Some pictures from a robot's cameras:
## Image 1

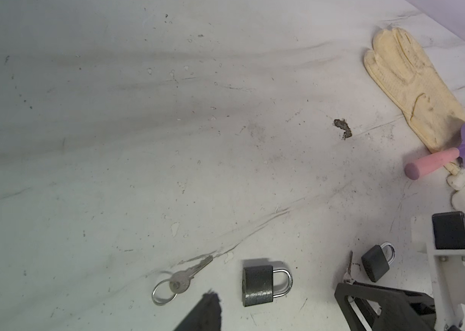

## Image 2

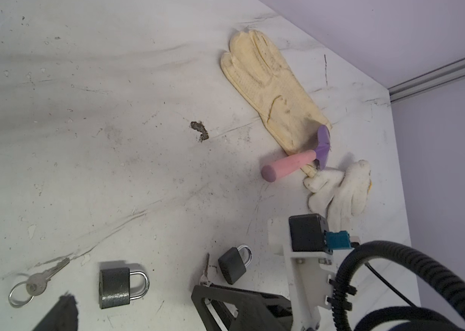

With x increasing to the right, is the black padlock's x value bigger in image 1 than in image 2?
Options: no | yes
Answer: yes
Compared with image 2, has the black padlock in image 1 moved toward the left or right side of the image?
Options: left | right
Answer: right
